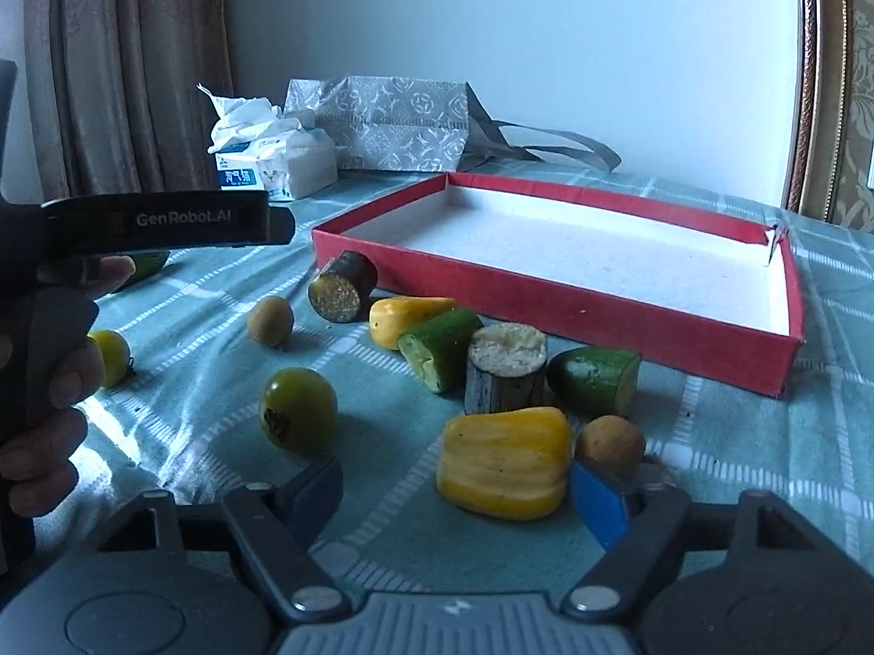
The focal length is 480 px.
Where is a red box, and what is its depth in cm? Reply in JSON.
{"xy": [689, 288], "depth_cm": 29.8}
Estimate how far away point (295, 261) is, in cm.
36.0
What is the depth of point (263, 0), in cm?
85.7
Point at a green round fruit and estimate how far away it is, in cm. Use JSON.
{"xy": [298, 409], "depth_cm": 18.1}
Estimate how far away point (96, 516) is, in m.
0.156
